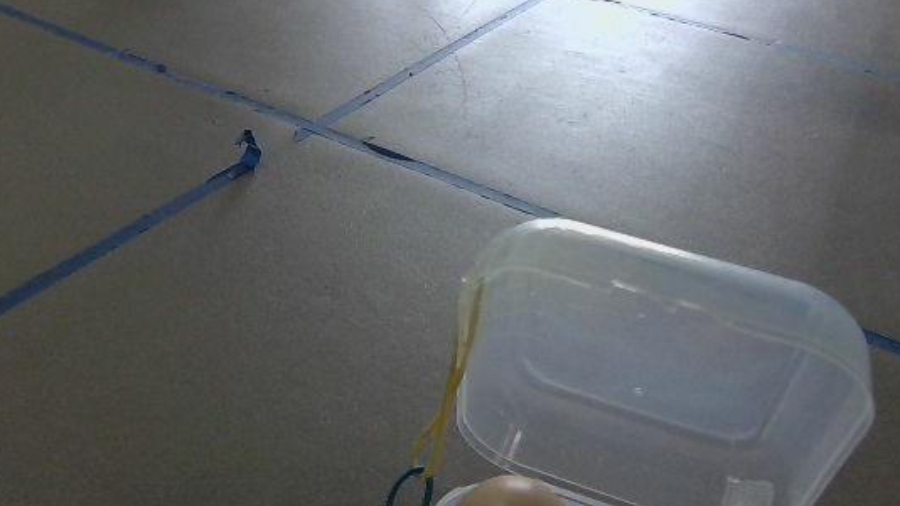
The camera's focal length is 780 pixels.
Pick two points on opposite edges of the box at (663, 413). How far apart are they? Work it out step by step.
Real size ≈ 10.0 cm
Opposite edges: (468, 361), (841, 461)
Size in pixels = √((841 − 468)² + (461 − 361)²) = 386 px
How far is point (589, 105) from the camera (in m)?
0.592
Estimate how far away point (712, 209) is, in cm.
48.3
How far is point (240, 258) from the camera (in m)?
0.389
